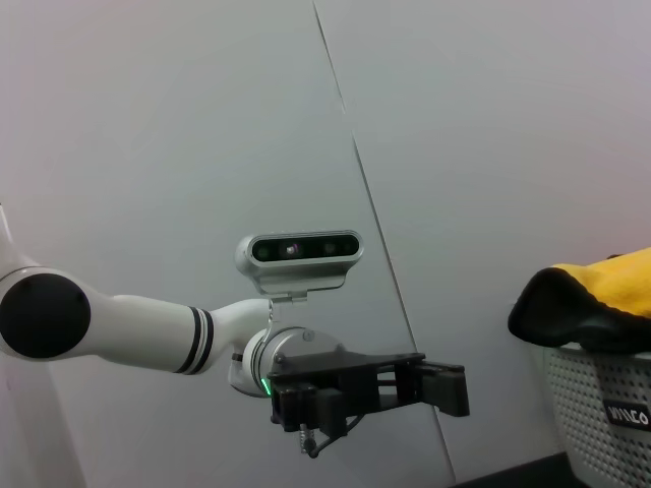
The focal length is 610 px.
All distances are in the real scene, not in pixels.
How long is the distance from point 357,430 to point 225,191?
0.960 ft

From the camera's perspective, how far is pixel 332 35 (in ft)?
2.236

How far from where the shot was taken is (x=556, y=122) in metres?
0.688

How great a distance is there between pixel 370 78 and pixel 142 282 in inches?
13.05

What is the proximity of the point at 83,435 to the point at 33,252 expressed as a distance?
0.655 ft

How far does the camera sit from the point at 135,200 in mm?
663

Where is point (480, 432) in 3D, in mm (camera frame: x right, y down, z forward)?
(158, 200, 662)

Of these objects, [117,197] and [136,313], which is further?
[117,197]

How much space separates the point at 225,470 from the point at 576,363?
1.205 ft

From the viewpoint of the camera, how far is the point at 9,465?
2.124 ft

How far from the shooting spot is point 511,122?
686 mm

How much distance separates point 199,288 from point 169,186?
4.51 inches

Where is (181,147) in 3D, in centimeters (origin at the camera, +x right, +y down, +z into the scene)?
(-16.3, -10.6, 66.8)

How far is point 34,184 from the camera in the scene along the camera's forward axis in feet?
2.166

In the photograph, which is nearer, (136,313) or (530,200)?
(136,313)

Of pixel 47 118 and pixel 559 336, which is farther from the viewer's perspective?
pixel 47 118

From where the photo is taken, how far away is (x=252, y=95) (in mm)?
674

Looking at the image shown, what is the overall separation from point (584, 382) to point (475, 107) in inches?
12.64

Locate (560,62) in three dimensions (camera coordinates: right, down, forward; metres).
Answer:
(0.254, -0.204, 0.692)

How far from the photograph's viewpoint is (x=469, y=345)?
66.7cm

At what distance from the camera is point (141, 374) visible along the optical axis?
0.652 meters
